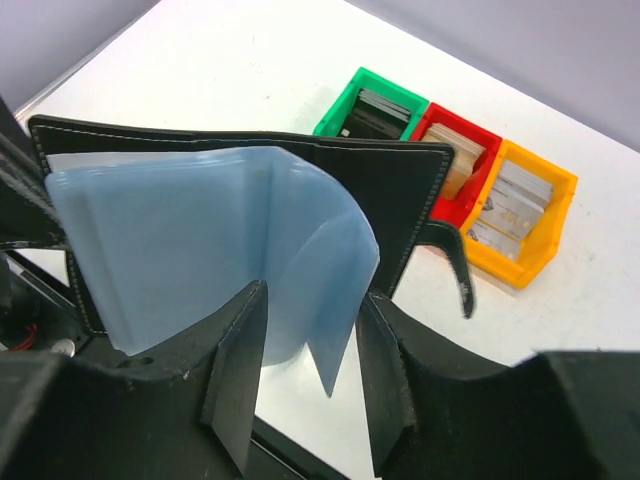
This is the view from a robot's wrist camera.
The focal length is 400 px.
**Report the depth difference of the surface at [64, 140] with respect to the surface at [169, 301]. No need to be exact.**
Approx. -28 millimetres.

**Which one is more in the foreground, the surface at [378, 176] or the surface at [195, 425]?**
The surface at [195, 425].

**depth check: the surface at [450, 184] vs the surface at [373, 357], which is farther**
The surface at [450, 184].

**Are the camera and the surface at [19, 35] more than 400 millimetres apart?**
Yes.

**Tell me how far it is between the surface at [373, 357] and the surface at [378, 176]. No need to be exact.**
Approx. 76 millimetres.

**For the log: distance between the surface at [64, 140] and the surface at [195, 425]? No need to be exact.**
Approx. 115 millimetres.

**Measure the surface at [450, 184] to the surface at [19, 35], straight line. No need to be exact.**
Approx. 696 millimetres.

